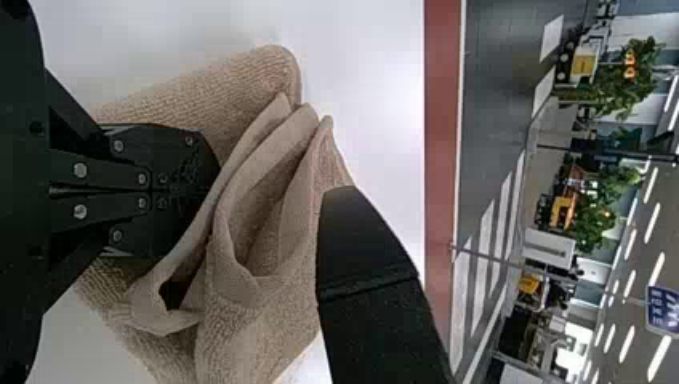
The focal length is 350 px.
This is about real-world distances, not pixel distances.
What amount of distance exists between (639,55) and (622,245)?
5.757m

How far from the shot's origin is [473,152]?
3599 millimetres

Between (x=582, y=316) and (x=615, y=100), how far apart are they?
5573 millimetres

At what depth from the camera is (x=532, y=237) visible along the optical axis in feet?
22.797

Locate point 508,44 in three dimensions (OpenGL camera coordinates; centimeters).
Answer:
(191.4, 166.7, -390.6)

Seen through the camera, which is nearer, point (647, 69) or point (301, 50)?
point (301, 50)

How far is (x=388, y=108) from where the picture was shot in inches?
15.36

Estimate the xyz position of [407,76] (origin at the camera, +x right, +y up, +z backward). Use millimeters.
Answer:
(80, 136, -409)

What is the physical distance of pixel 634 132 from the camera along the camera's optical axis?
5.425 metres

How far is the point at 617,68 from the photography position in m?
7.588

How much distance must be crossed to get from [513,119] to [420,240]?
503.9 centimetres

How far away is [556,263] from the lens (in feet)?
21.787

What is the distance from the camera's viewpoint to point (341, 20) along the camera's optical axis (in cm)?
29.9

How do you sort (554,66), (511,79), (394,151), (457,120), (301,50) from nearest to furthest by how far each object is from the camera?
(301,50) < (394,151) < (457,120) < (511,79) < (554,66)

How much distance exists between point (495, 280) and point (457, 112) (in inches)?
174.74

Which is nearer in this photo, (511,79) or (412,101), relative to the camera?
(412,101)

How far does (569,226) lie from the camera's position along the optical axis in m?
8.823

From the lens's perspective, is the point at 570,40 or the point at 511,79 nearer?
the point at 511,79

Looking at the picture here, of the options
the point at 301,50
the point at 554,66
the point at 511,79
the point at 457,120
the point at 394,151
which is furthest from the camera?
the point at 554,66

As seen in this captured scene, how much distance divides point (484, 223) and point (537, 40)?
2.965 metres

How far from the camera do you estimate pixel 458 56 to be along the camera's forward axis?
273.6 centimetres

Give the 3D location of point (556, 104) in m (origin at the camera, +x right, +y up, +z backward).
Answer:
(4.752, 1.886, -7.543)

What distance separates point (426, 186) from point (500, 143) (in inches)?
94.33
